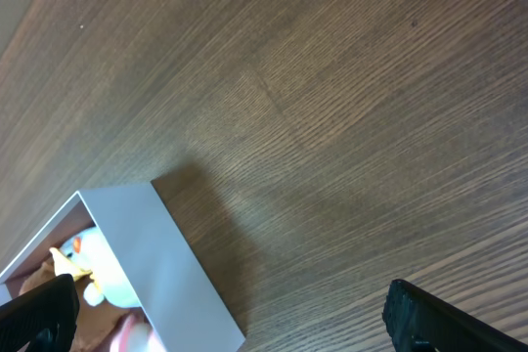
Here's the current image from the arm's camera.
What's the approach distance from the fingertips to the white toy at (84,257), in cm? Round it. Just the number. 17
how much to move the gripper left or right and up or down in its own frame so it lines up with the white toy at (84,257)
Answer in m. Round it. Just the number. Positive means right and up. -0.15, -0.13
